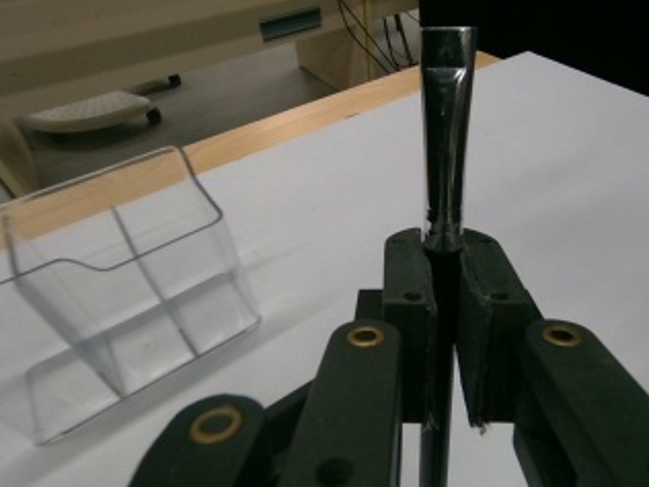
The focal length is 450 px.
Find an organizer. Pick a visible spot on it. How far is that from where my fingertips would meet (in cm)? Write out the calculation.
Where the fingertips would meet: at (431, 269), depth ≈ 11.4 cm
Organizer: at (103, 290), depth ≈ 19.9 cm
Ahead = object depth - fingertip depth = 19.9 - 11.4 = 8.5 cm
Right of the fingertips ≈ -14.0 cm
Down from the fingertips ≈ 1.5 cm
Straight-line distance = √(ahead² + right² + down²) = √(8.5² + (-14.0)² + 1.5²) = 16.4 cm
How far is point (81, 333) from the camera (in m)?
0.204
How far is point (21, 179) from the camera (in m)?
1.253
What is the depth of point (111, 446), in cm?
22.4
